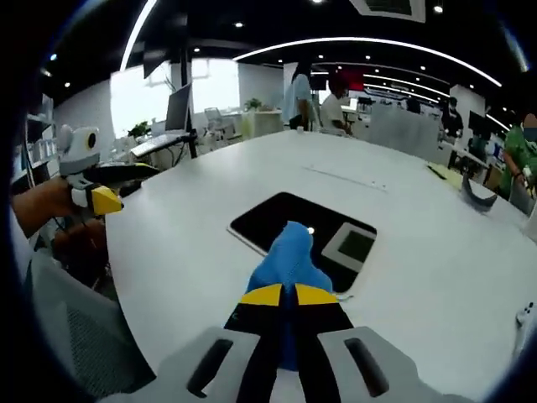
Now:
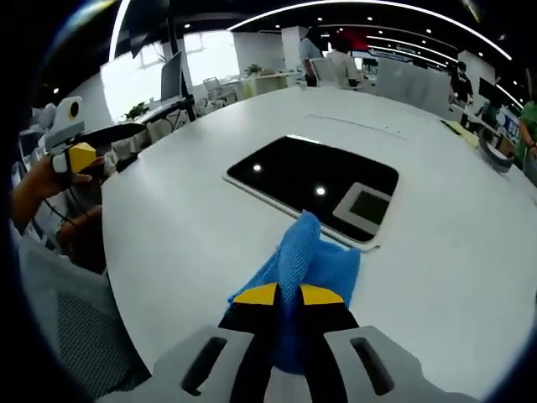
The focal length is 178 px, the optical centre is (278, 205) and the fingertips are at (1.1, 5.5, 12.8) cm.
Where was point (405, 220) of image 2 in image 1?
[380, 270]
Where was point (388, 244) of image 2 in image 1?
[365, 292]
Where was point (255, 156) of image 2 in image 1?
[257, 210]
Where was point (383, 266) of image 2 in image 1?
[361, 309]
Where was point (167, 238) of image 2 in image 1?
[177, 278]
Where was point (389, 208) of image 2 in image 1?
[368, 260]
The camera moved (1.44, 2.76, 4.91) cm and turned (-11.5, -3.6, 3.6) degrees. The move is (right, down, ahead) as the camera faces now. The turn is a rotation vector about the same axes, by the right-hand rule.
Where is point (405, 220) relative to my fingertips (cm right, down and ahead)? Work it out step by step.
Same point in image 1: (380, 270)
Lens distortion: too large to triangulate
Depth by eye ≈ 16.9 cm
Right of the camera ≈ 14.9 cm
Down from the camera ≈ 1.7 cm
From the fingertips = (right, down, depth) - fingertips = (14.9, 1.7, 16.9) - (1.1, 5.5, 12.8) = (13.8, -3.8, 4.1) cm
Between the fingers? no
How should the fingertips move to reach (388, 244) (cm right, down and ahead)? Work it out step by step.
Same point in image 1: (365, 292)
Lens distortion: too large to triangulate
Depth by eye ≈ 15.2 cm
Right of the camera ≈ 11.1 cm
Down from the camera ≈ 3.9 cm
From the fingertips = (right, down, depth) - fingertips = (11.1, 3.9, 15.2) - (1.1, 5.5, 12.8) = (10.0, -1.6, 2.4) cm
Between the fingers? no
